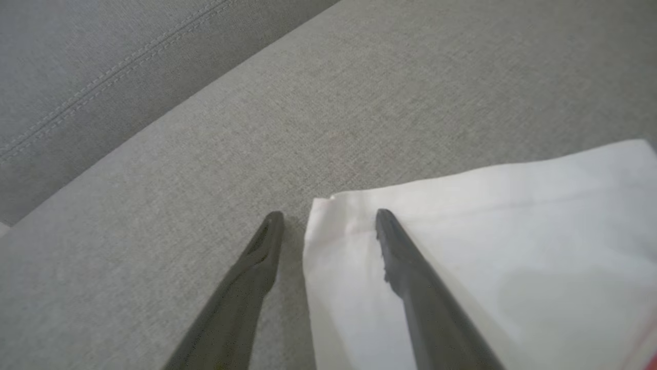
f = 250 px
**Would you say the white sleeve at 461,266 sits under 0.05 metres away from the camera? Format: JSON**
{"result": false}

**Does the gap between the lens and the surface at 537,126 exceed 0.083 metres? Format: JSON**
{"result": true}

**From where the camera stands, is the surface at 358,274 or the surface at 115,86 closer? Format: JSON**
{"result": "surface at 358,274"}

